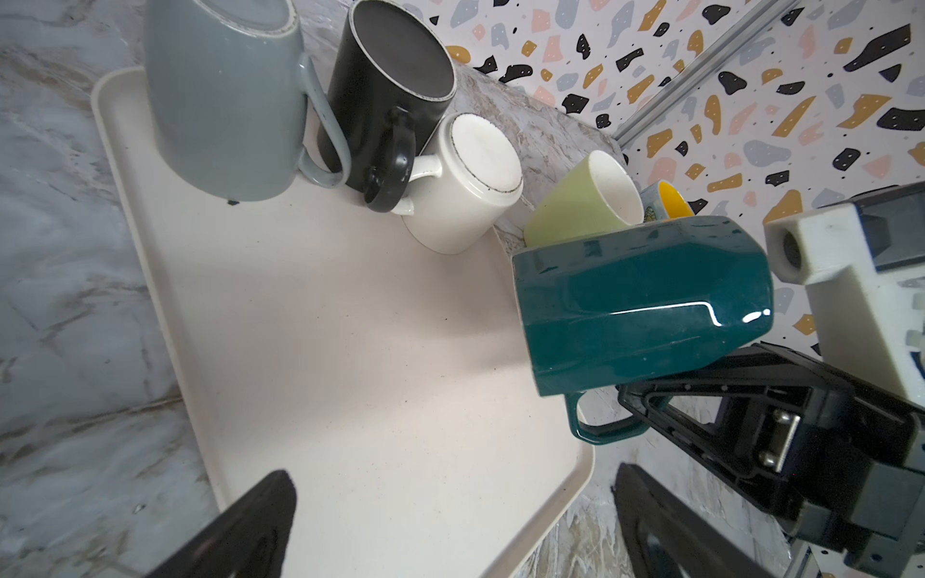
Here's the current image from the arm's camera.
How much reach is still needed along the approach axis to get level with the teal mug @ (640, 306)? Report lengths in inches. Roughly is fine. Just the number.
3
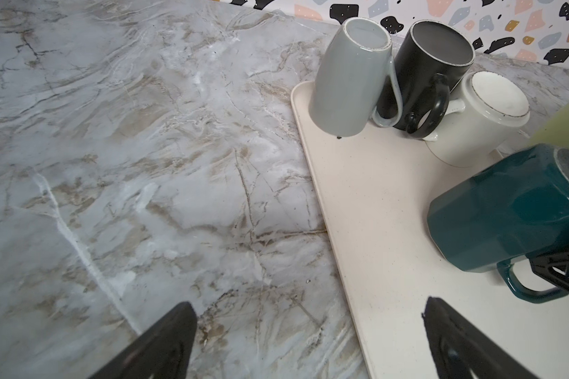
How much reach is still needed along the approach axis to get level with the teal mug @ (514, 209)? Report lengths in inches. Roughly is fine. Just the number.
3
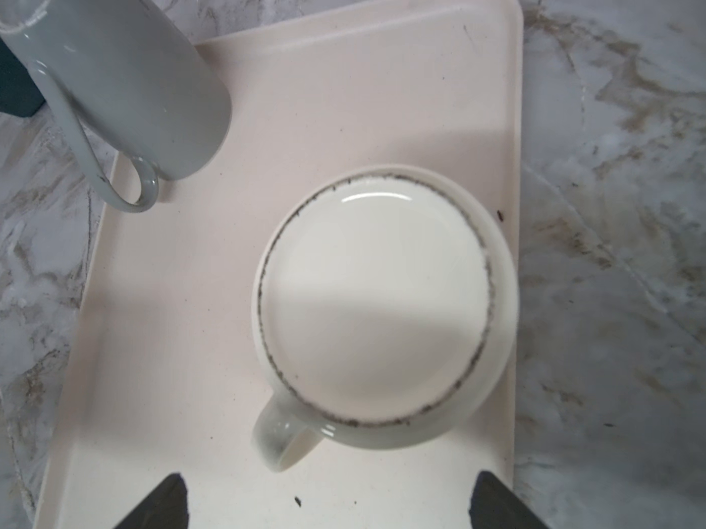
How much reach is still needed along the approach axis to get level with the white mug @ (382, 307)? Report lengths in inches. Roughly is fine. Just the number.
1
